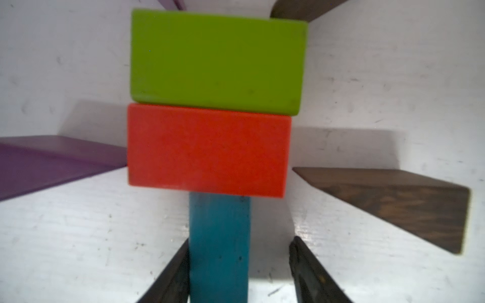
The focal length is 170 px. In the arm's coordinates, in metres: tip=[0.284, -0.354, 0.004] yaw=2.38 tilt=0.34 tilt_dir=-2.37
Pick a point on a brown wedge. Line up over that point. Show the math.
Brown wedge: pixel (407, 207)
Where the gripper would land: (241, 244)
Gap right in the image ≈ 0.055 m
Gap up in the image ≈ 0.035 m
Image right, in the arm's axes = (cos(yaw), sin(yaw)) = (cos(2.38), sin(2.38)) = (-0.724, 0.690)
Image up, in the arm's axes = (-sin(yaw), cos(yaw)) = (-0.690, -0.724)
Move = gap right · image right + gap up · image up = 0.055 · (-0.724, 0.690) + 0.035 · (-0.690, -0.724) = (-0.064, 0.013) m
New position = tip + move = (0.284, -0.354) + (-0.064, 0.013) = (0.220, -0.341) m
Length of the move = √((-0.064)² + 0.013²) = 0.065 m
Already lined up (within 0.02 m)? 0.065 ≥ 0.02, so no
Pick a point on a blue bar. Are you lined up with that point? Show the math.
Blue bar: pixel (219, 249)
Where the gripper would land: (241, 244)
Gap right in the image ≈ -0.010 m
Gap up in the image ≈ 0.009 m, after correcting for the viewing angle (in raw pixels, the point is below the landing spot)
Image right, in the arm's axes = (cos(yaw), sin(yaw)) = (cos(2.38), sin(2.38)) = (-0.724, 0.690)
Image up, in the arm's axes = (-sin(yaw), cos(yaw)) = (-0.690, -0.724)
Move = gap right · image right + gap up · image up = -0.010 · (-0.724, 0.690) + 0.009 · (-0.690, -0.724) = (0.001, -0.013) m
New position = tip + move = (0.284, -0.354) + (0.001, -0.013) = (0.285, -0.367) m
Length of the move = √(0.001² + (-0.013)²) = 0.013 m
Lined up (within 0.02 m)? 0.013 < 0.02, so yes
